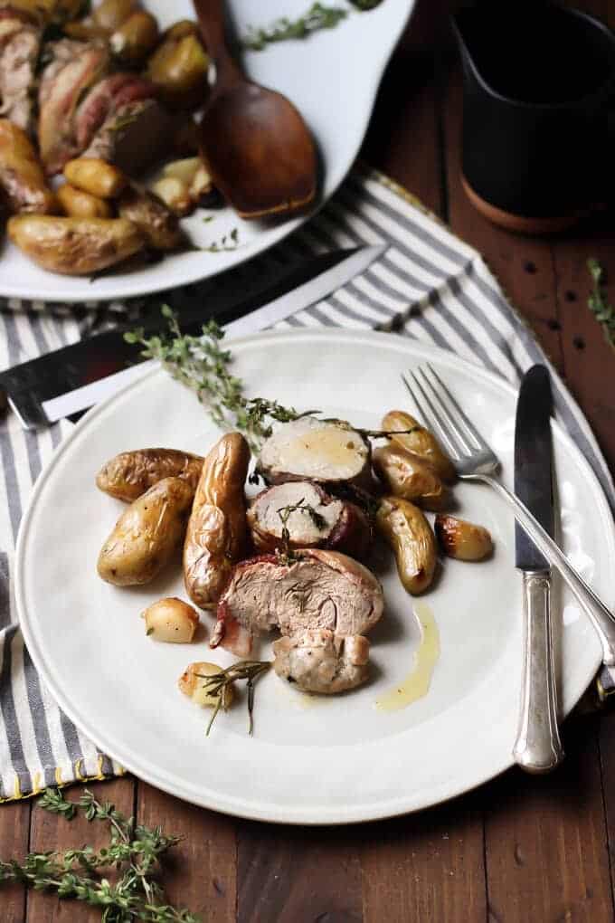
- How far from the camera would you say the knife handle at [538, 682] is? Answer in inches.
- Maybe 28.5 in.
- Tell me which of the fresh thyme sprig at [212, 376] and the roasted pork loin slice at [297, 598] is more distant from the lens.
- The fresh thyme sprig is the farther one.
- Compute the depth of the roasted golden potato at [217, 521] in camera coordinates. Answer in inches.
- That's 29.2 in.
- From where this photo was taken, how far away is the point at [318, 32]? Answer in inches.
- I'd say 38.7 in.
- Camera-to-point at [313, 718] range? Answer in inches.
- 28.6 in from the camera.
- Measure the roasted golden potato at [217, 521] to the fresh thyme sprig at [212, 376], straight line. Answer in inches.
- The distance is about 4.6 in.
